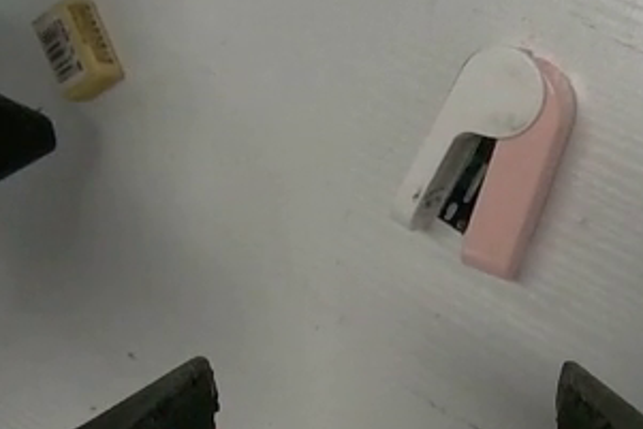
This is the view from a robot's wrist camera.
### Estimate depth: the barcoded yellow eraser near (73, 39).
Around 30.7 centimetres.

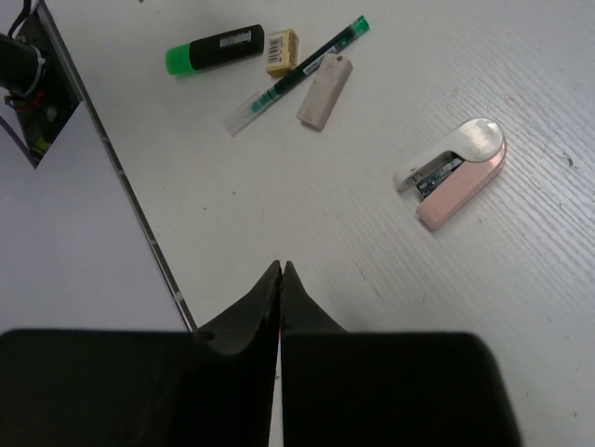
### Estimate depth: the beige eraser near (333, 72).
Around 27.0 centimetres.

